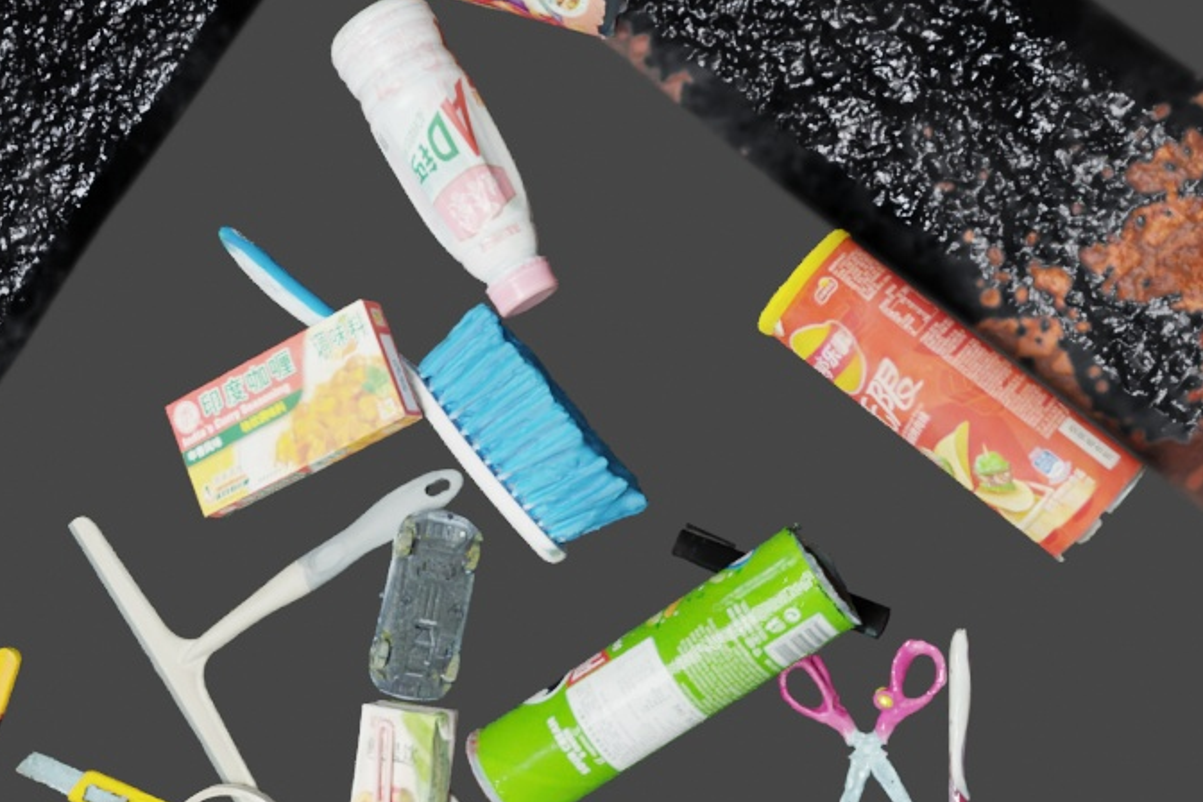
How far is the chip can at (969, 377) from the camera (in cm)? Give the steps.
Opposite edges: (791, 272), (1106, 514)
Physical size across the line of sight ≈ 22.2 cm
Size in pixels = sqrt((1106 - 791)^2 + (514 - 272)^2) = 397 px
Focal length ≈ 1640 px
Distance from the camera = focal length * physical size / size in pixels = 1640 * 22.2 / 397 = 91.7 cm
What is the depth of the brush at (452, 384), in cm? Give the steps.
Opposite edges: (220, 228), (563, 552)
Physical size across the line of sight ≈ 29.1 cm
Size in pixels = sqrt((563 - 220)^2 + (552 - 228)^2) = 472 px
Distance from the camera = focal length * physical size / size in pixels = 1640 * 29.1 / 472 = 101.1 cm
